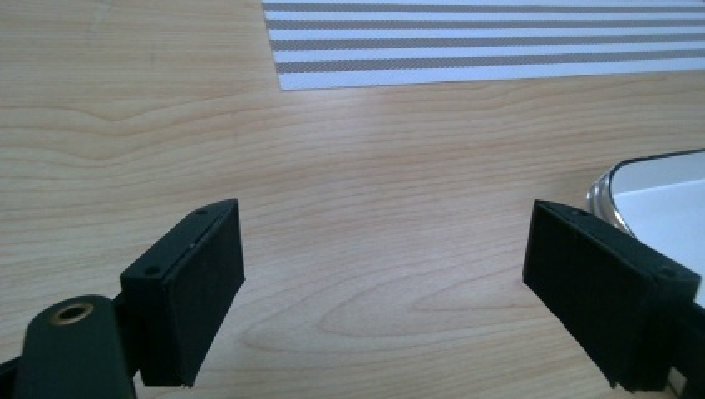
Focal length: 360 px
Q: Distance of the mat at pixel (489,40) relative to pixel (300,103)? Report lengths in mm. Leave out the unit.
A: 164
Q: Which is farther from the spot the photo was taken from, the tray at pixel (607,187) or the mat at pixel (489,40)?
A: mat
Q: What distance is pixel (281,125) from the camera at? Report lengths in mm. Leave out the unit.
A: 193
